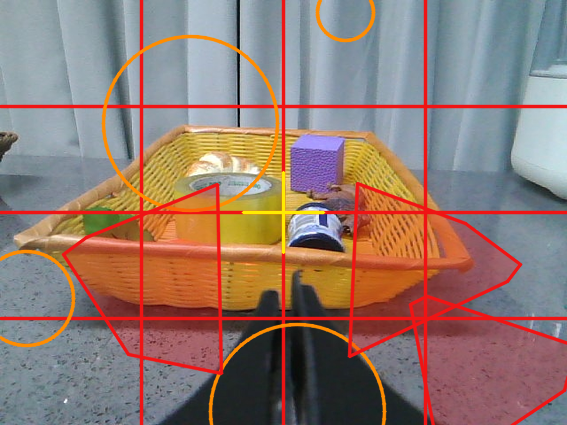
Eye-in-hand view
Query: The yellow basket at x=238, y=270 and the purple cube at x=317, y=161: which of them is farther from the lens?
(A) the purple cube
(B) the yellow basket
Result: A
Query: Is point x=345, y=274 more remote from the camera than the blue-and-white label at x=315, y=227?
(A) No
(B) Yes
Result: A
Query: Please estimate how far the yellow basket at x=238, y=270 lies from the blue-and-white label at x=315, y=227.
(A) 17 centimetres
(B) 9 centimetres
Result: B
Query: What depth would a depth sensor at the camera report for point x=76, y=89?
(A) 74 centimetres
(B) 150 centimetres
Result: A
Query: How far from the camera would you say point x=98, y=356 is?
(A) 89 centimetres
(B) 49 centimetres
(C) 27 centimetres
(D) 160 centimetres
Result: C
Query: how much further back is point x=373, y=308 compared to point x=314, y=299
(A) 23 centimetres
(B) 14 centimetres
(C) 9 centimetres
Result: A
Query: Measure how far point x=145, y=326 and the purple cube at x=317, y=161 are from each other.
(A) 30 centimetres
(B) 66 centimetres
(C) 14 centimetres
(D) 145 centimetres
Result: A
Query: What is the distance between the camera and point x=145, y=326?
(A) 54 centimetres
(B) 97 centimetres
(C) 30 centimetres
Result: C
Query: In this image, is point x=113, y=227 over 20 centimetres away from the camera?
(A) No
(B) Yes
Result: B
